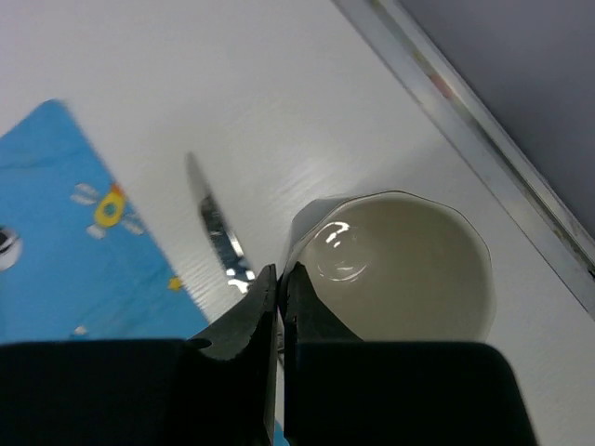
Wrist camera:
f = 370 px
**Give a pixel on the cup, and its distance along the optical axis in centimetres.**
400,269, 19.0 centimeters

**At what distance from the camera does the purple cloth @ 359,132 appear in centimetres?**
This photo doesn't show any purple cloth.

